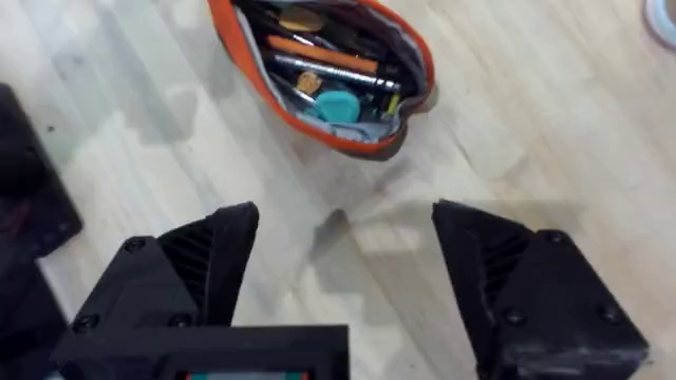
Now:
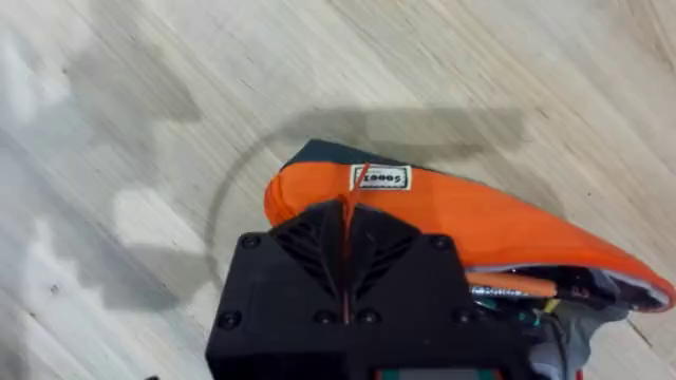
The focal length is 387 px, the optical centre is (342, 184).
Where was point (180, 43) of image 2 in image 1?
out of view
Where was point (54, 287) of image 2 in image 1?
[80, 60]
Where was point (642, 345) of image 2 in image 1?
[465, 164]
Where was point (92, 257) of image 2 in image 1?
[105, 42]
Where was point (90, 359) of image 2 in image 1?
[86, 112]
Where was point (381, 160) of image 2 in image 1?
out of view
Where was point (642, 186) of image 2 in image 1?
[481, 41]
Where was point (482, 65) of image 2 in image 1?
out of view
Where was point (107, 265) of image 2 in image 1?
[112, 49]
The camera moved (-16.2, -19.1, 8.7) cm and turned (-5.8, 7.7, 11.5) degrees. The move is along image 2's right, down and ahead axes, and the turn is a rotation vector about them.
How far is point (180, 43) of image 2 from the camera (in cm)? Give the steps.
Match in image 1: out of view, so can't triangulate
Depth: about 27.0 cm
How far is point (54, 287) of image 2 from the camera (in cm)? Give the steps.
Match in image 1: (80, 60)
Lens distortion: small
Without the rotation = (80, 60) rotated by (5.8, -7.7, -11.5) degrees = (-43, 68)
Disparity in y = 68 - 287 = -219 px
Pixels from centre = 68 - 184 = -116 px
Depth = (focal length * move down - pixels from centre * move ahead) / disparity = (387 * (-19.1) - (-116) * 8.7) / (-219) = (-7391.7 - (-1009.2)) / (-219) = -6382.5 / (-219) = 29.1 cm
